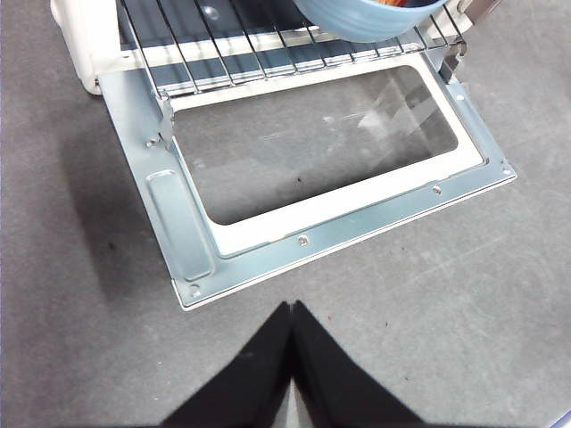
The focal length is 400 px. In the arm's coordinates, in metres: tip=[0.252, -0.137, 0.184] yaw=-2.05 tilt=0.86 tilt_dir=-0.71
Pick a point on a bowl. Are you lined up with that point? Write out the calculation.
Bowl: pixel (366, 20)
Going straight down, the gripper lands at: (228, 371)
Error right in the image ≈ 0.059 m
Error up in the image ≈ 0.197 m
Image right, in the arm's axes = (cos(yaw), sin(yaw)) = (cos(-2.05), sin(-2.05)) = (-0.461, -0.887)
Image up, in the arm's axes = (-sin(yaw), cos(yaw)) = (0.887, -0.461)
Move = error right × image right + error up × image up = 0.059 × (-0.461, -0.887) + 0.197 × (0.887, -0.461) = (0.148, -0.143) m
Target = tip + move = (0.252, -0.137) + (0.148, -0.143) = (0.400, -0.280) m
Length of the move = √(0.148² + (-0.143)²) = 0.206 m
Lined up (within 0.02 m)? 0.206 ≥ 0.02, so no
